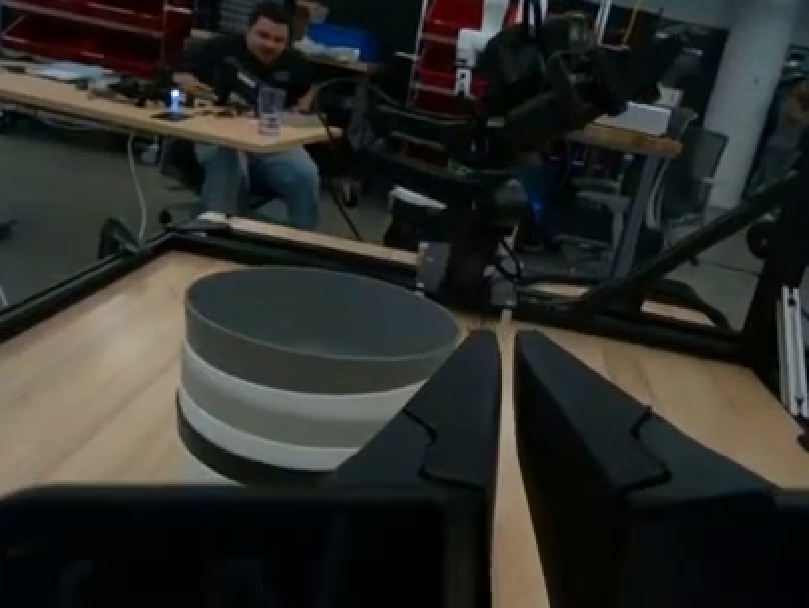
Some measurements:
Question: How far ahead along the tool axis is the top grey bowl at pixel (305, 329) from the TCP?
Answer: 29.4 centimeters.

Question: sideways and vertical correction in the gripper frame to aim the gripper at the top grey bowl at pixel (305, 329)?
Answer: Left: 11.4 centimeters, down: 14.0 centimeters.

